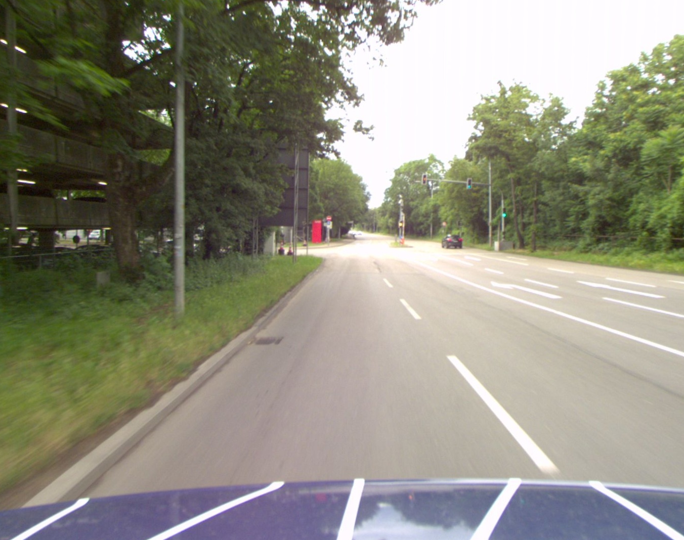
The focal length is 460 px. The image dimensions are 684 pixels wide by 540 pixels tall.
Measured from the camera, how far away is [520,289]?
13287 mm

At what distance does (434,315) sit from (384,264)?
15.7 metres

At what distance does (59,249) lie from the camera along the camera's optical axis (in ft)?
71.4

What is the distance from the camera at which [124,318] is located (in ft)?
29.1

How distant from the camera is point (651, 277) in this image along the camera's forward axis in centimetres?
1633

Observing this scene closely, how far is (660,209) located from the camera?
22198 mm

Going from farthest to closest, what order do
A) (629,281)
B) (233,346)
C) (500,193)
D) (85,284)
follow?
(500,193)
(85,284)
(629,281)
(233,346)

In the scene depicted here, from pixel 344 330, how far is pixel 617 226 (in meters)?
26.3

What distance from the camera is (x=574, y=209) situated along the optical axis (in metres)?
31.1

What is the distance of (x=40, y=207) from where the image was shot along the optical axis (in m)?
20.2

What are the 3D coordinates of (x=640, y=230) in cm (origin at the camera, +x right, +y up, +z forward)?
(1631, 217, 2432)

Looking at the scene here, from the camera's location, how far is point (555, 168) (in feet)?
117

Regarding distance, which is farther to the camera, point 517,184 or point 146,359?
point 517,184

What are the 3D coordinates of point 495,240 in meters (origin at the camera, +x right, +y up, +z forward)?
(17.34, 3.29, 50.69)

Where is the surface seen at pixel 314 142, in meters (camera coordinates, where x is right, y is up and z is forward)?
(-0.95, 4.68, 16.70)

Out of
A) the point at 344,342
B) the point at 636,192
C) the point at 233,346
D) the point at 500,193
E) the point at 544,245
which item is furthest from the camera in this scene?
the point at 500,193

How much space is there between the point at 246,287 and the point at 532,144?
3180 centimetres

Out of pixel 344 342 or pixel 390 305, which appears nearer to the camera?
pixel 344 342

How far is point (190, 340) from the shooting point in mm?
6684

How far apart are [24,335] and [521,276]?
15.5m

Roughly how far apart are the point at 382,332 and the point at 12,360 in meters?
5.39

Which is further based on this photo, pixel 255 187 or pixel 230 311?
pixel 255 187

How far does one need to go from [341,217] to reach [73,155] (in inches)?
2193
